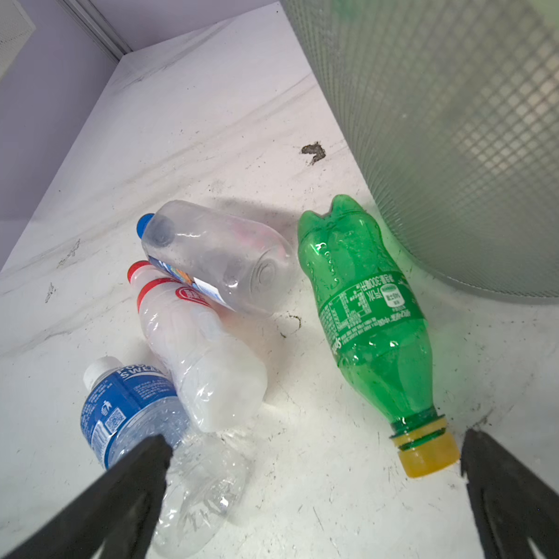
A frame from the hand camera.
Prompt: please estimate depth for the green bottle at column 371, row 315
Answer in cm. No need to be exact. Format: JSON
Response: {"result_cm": 17}

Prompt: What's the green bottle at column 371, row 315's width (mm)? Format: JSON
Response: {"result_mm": 54}

